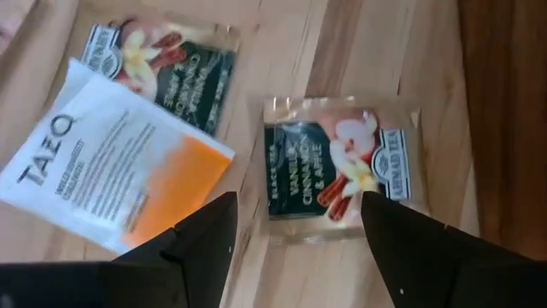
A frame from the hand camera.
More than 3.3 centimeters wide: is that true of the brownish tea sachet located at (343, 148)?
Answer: Yep.
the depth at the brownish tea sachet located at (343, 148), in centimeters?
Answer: Somewhere near 12.9 centimeters.
